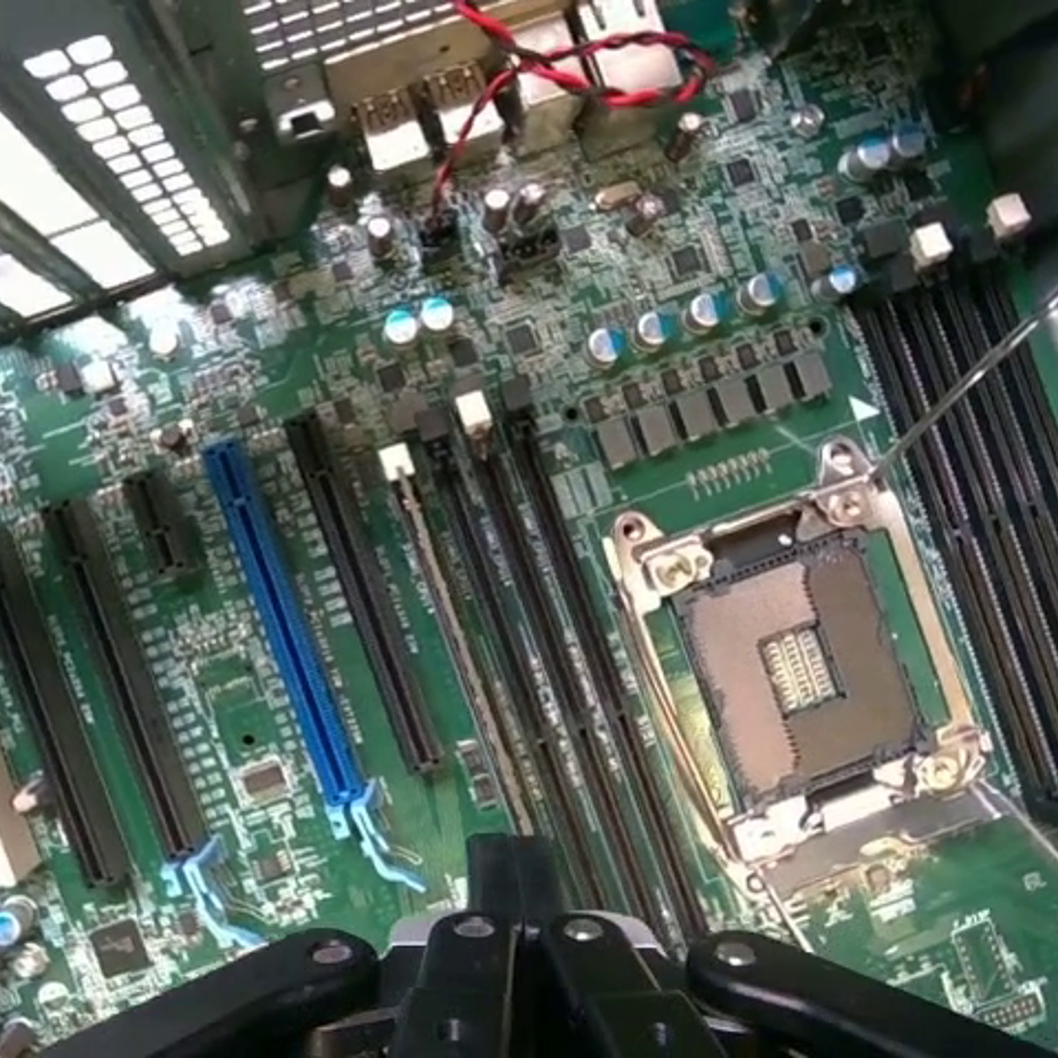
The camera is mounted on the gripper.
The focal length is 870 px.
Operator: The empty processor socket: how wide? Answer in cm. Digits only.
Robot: 4.9
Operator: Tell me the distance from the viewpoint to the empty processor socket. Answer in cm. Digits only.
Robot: 21.8
